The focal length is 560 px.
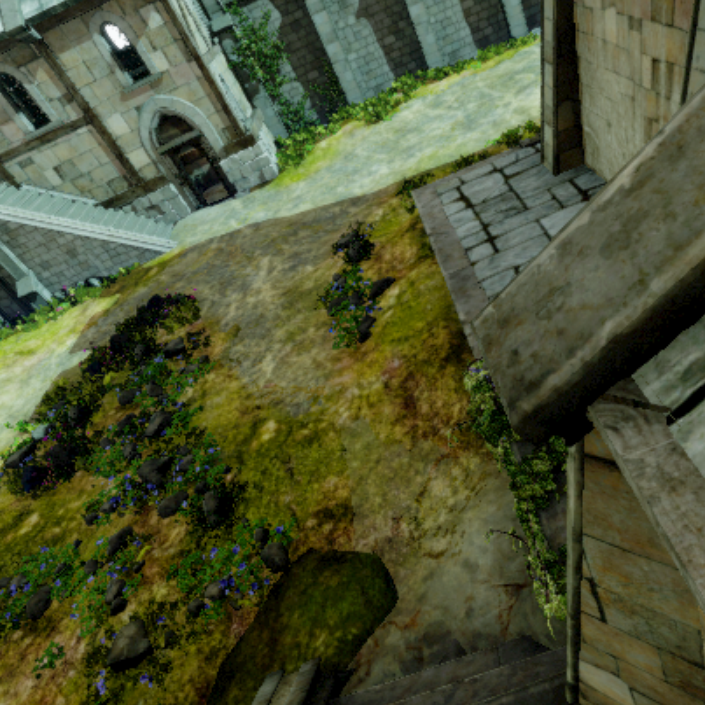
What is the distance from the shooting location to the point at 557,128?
10.1 meters

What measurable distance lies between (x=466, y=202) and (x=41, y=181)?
17429 millimetres

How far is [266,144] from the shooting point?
21798mm

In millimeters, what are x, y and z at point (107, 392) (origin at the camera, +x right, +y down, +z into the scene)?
(-5829, 942, 14496)

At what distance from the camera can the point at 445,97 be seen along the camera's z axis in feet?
66.4

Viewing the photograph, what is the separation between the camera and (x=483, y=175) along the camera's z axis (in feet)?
39.3

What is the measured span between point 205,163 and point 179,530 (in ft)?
58.2

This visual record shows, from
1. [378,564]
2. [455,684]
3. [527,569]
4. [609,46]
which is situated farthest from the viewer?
[609,46]

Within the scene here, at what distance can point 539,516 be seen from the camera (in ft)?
18.7

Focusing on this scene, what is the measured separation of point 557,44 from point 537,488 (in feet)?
25.6

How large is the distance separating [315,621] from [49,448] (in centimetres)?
897

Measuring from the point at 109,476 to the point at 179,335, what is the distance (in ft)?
15.3

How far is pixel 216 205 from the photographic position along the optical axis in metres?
22.3

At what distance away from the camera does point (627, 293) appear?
153 cm

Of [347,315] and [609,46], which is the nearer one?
[609,46]

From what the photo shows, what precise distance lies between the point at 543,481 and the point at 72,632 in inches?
297

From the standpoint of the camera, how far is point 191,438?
11298mm

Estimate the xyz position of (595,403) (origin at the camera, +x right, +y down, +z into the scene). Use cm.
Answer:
(76, 16, 166)

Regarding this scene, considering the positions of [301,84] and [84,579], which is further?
[301,84]

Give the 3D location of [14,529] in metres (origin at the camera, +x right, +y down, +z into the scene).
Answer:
(-6.36, 3.35, 11.75)

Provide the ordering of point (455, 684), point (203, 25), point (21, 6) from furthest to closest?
point (203, 25) → point (21, 6) → point (455, 684)

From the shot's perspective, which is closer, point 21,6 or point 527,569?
point 527,569

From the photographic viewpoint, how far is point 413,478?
27.0 feet
